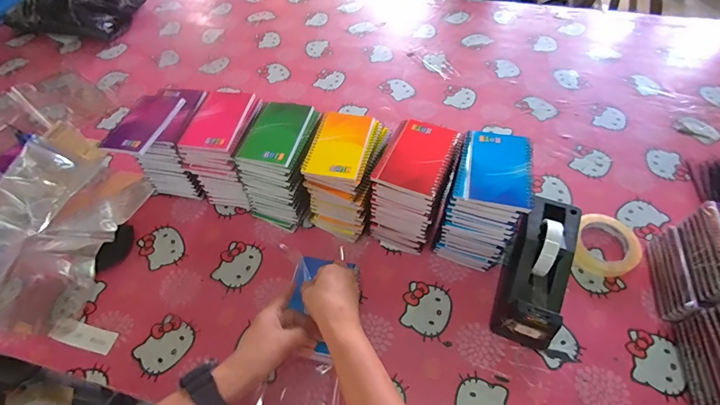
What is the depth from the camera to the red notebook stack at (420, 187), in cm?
58.0
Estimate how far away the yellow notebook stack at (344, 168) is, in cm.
60.3
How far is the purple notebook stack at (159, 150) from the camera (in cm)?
65.5
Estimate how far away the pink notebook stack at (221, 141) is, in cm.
64.3
